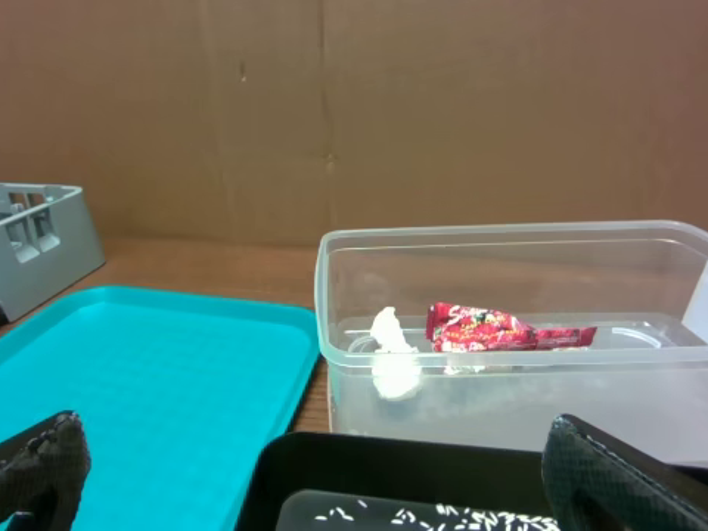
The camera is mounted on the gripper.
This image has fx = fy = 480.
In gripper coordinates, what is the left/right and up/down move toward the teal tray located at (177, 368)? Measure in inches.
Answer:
4.8 inches to the left, then 7.4 inches down.
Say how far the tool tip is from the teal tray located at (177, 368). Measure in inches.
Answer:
13.9 inches.
